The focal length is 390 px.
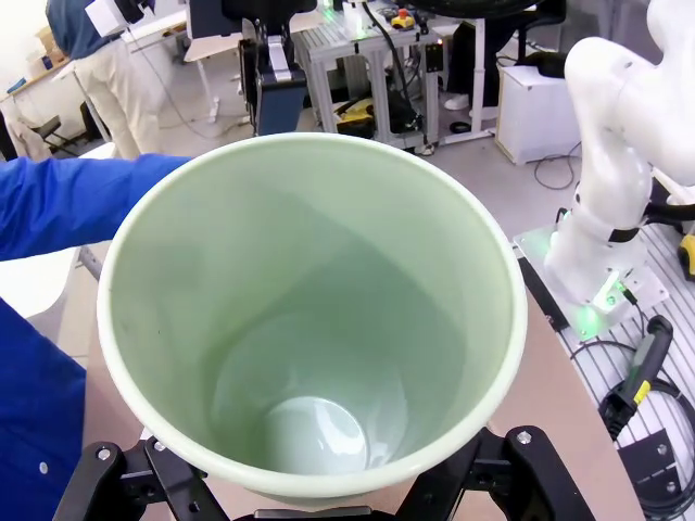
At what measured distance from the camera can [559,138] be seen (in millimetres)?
1878

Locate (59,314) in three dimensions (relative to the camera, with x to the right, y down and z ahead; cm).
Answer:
(-149.4, 24.2, 172.2)

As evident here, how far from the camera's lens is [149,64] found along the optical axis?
9.832 feet

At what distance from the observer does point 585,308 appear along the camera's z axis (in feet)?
1.84

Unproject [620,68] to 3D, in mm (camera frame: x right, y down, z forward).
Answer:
(329, -234, 334)

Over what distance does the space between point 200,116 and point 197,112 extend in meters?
0.14

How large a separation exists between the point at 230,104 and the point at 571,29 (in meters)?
3.01

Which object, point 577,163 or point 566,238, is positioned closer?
point 566,238

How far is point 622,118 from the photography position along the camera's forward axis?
350 millimetres

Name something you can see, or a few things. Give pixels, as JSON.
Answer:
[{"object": "cup", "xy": [316, 327]}]

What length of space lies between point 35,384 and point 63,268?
1.246 ft

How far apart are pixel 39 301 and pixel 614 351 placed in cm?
102.1

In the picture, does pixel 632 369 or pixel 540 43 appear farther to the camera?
pixel 540 43

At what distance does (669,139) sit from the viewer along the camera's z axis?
11.24 inches

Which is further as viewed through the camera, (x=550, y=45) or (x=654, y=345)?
(x=550, y=45)

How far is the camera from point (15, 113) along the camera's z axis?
90.46 inches

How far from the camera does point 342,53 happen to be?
5.236 ft

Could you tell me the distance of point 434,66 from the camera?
1.69 meters
